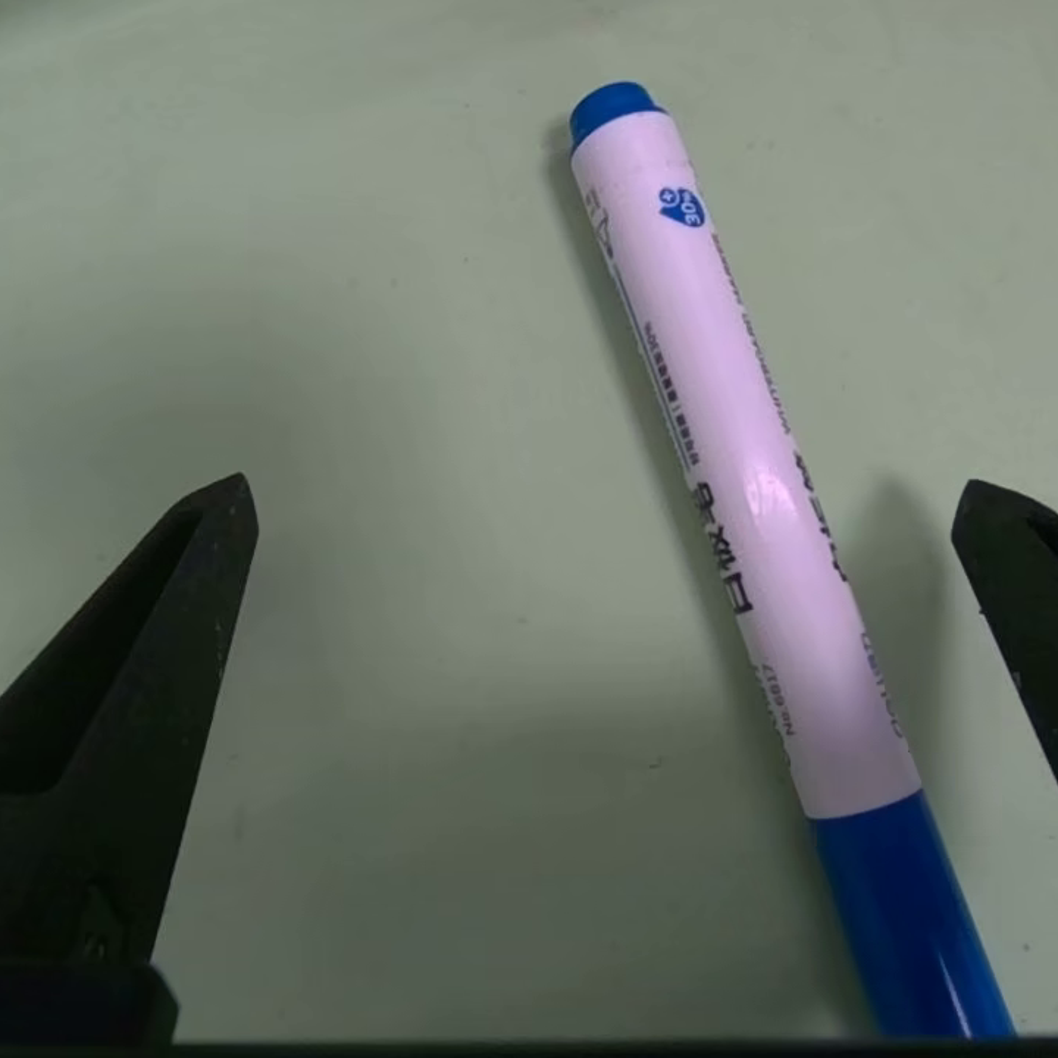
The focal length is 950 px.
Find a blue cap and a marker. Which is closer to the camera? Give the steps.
Blue cap: pixel (620, 100), depth ≈ 13.8 cm
Marker: pixel (920, 957), depth ≈ 11.6 cm
Depths: 11.6 < 13.8
Answer: marker
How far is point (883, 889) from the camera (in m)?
0.118
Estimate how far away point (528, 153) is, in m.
0.152
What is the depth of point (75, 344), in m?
0.153
